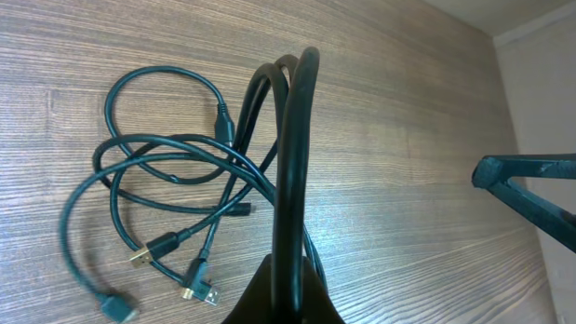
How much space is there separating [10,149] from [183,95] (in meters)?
0.15

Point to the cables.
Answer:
(297,154)

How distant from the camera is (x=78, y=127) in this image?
0.26m

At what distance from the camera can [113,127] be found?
0.27 metres

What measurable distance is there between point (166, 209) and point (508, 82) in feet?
2.95

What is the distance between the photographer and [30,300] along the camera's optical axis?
21.8cm

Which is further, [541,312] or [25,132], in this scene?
[541,312]

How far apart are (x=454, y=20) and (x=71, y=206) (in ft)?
2.69

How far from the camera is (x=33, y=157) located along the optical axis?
9.22 inches

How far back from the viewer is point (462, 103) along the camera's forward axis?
64.7cm

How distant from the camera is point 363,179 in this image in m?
0.43

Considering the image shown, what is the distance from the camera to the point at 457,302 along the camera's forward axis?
1.652ft

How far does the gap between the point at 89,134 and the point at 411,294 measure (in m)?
0.46

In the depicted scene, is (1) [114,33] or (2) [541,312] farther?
(2) [541,312]

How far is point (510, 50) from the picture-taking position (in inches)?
30.80

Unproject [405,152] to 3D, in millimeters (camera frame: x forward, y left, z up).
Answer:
(501, -195, 16)

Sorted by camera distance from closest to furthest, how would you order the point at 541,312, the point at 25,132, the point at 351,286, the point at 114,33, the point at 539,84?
the point at 25,132, the point at 114,33, the point at 351,286, the point at 541,312, the point at 539,84

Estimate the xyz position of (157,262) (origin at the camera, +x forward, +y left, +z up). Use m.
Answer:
(0.267, 0.116, -0.089)
